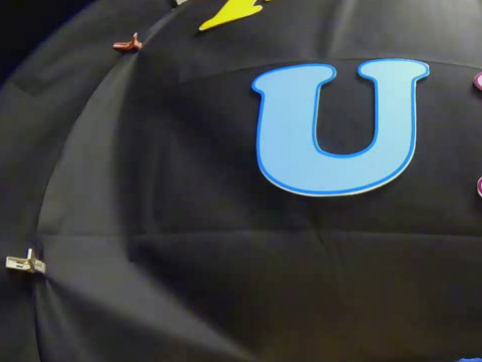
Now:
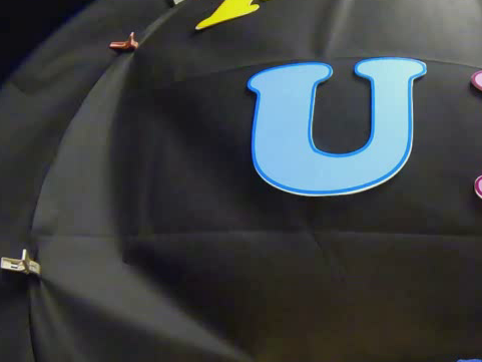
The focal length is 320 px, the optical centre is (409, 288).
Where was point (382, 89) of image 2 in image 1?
[385, 90]
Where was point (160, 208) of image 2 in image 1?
[166, 207]
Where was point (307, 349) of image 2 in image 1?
[311, 348]
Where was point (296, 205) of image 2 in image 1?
[300, 205]
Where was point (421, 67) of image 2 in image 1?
[424, 68]
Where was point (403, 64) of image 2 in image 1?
[406, 65]
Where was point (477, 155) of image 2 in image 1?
[480, 156]
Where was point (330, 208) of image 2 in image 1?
[334, 208]
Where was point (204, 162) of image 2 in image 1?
[209, 163]
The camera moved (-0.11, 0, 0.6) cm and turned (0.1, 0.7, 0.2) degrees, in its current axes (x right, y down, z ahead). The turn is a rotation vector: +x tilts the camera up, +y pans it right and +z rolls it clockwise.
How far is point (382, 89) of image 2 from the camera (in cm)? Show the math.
In image 1: (385, 90)
Lens distortion: too large to triangulate
Depth: about 47.3 cm
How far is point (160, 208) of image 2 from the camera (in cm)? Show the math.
In image 1: (166, 207)
Lens distortion: too large to triangulate
Depth: about 46.3 cm
